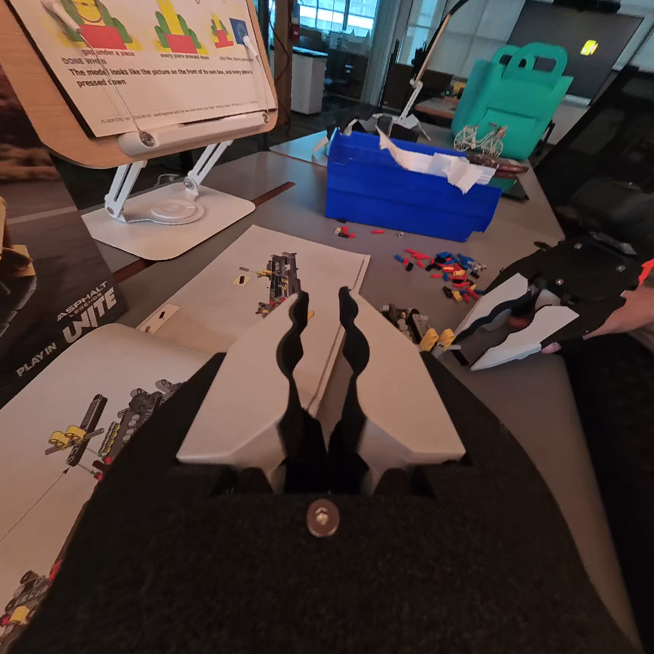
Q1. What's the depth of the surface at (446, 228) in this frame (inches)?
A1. The surface at (446, 228) sits about 19.3 inches away.

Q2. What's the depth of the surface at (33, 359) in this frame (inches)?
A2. The surface at (33, 359) sits about 8.1 inches away.

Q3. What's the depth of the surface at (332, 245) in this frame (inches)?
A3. The surface at (332, 245) sits about 17.0 inches away.

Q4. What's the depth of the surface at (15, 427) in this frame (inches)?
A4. The surface at (15, 427) sits about 7.1 inches away.

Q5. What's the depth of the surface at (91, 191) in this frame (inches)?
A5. The surface at (91, 191) sits about 70.6 inches away.

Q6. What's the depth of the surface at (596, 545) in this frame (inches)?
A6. The surface at (596, 545) sits about 7.7 inches away.

